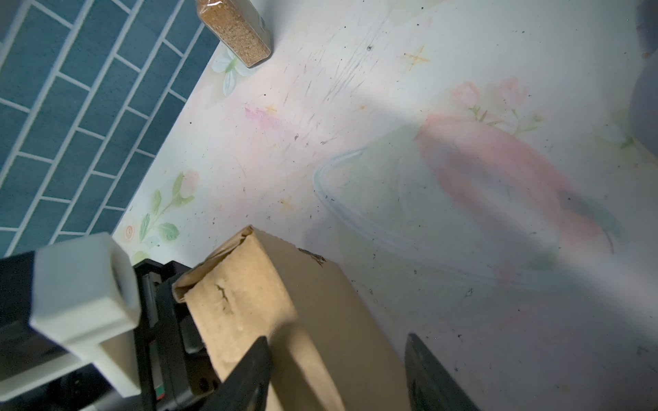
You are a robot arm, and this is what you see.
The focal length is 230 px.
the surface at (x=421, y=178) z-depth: 24.0 cm
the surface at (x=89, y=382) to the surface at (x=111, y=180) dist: 44.8 cm
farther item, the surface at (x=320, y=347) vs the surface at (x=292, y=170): the surface at (x=292, y=170)
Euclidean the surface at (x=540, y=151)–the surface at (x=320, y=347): 24.2 cm
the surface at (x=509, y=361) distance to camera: 19.2 cm
